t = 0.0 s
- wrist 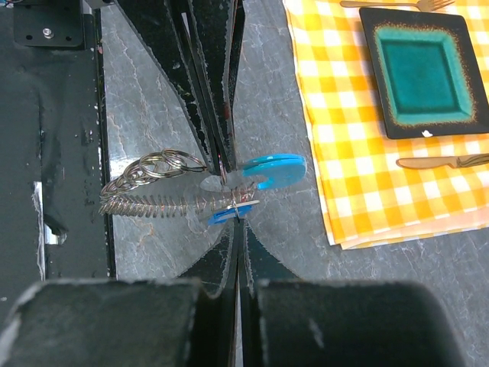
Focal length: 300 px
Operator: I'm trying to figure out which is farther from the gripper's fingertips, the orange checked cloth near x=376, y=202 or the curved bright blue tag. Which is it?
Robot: The orange checked cloth
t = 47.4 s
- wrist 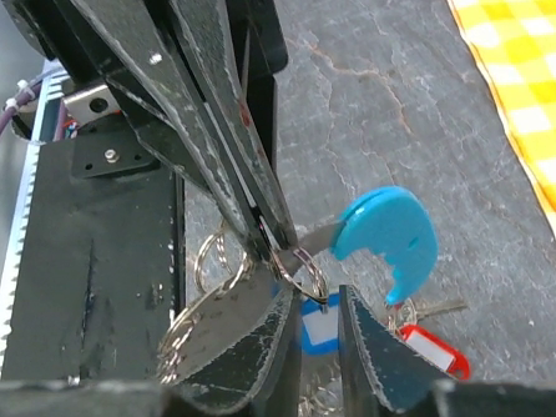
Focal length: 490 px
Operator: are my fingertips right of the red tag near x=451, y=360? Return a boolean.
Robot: False
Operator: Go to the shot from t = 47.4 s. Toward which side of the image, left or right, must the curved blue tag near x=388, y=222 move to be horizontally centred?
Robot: Left
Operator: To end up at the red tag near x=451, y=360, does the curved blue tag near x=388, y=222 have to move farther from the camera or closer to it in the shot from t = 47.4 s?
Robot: Farther
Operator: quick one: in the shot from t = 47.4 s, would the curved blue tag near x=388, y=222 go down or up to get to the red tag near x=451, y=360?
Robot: Down
